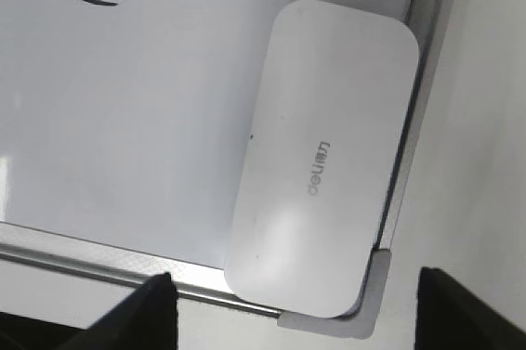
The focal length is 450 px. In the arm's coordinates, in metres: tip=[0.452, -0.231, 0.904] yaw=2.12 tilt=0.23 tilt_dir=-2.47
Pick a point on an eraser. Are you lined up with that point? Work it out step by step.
Eraser: at (321, 158)
Going straight down, the gripper lands at: (296, 224)
Error right in the image ≈ 0.010 m
Error up in the image ≈ 0.030 m
Image right, in the arm's axes = (cos(yaw), sin(yaw)) = (cos(2.12), sin(2.12)) = (-0.522, 0.853)
Image up, in the arm's axes = (-sin(yaw), cos(yaw)) = (-0.853, -0.522)
Move = error right × image right + error up × image up = 0.010 × (-0.522, 0.853) + 0.030 × (-0.853, -0.522) = (-0.031, -0.007) m
Target = tip + move = (0.452, -0.231) + (-0.031, -0.007) = (0.421, -0.238) m
Length of the move = √((-0.031)² + (-0.007)²) = 0.032 m
Lined up (within 0.02 m)? 0.032 ≥ 0.02, so no
